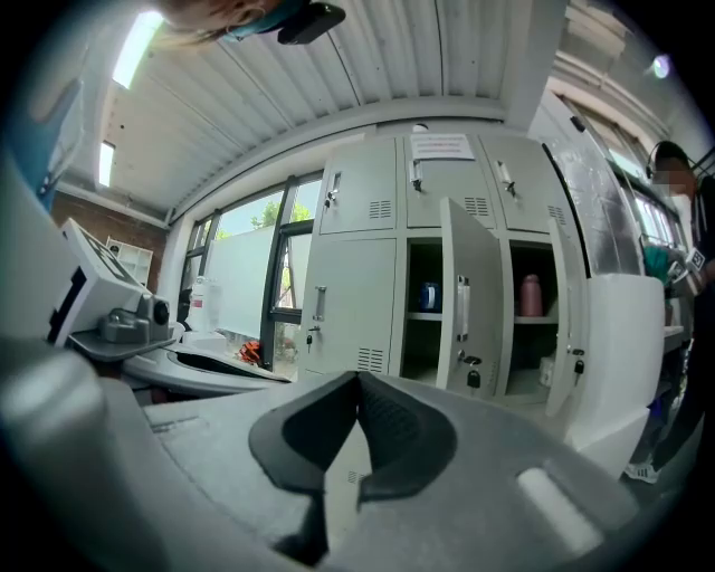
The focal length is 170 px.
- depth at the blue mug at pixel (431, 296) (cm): 46.4
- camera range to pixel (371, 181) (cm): 53.9
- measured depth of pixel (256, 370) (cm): 11.1
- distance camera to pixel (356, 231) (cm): 52.3
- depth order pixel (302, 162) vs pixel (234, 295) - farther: pixel (234, 295)
